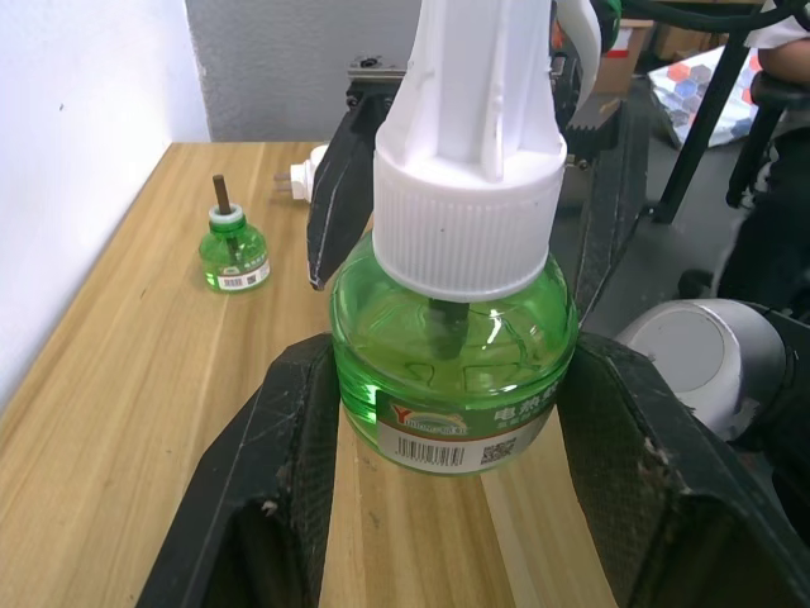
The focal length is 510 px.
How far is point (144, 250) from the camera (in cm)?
36.4
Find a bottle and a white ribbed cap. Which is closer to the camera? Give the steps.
Bottle: at (234, 247), depth ≈ 31.6 cm
White ribbed cap: at (471, 146), depth ≈ 6.3 cm
Compare the depths: 6.3 < 31.6
Closer to the camera: white ribbed cap
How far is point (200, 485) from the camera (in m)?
0.060
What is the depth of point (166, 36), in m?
0.525
